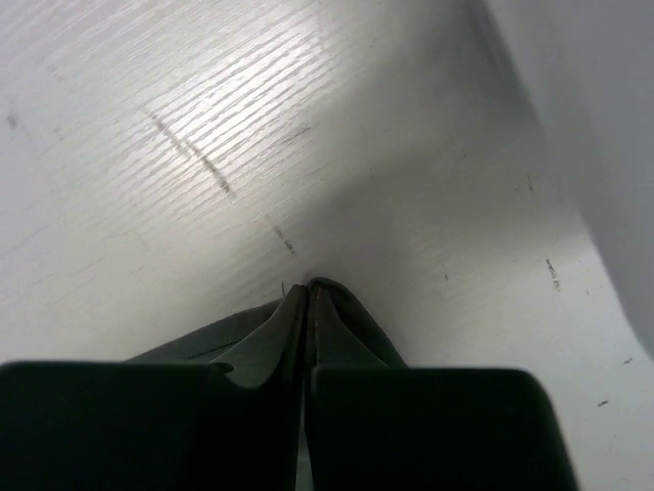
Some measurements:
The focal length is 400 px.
Please tell me the depth of pixel (62, 113) as seen from the camera. Roughly is fine. Use a full sentence. -> From where the picture was taken, pixel (62, 113) is about 13 centimeters away.
How far away does pixel (465, 332) sit from the point where this was shot? Roughly is fine. Use a full sentence. -> The camera sees pixel (465, 332) at a depth of 16 centimeters.
Measured from the camera, is pixel (249, 302) farther than pixel (110, 92)? True or false? -> True.
What is the distance between the camera and pixel (138, 223)? Roughly is fine. Use a full sentence. -> Looking through the camera, pixel (138, 223) is about 15 centimeters away.
What's the z-distance of pixel (291, 143) from the camera? Roughly is fine. Use a full sentence. -> In camera coordinates, pixel (291, 143) has a depth of 14 centimeters.
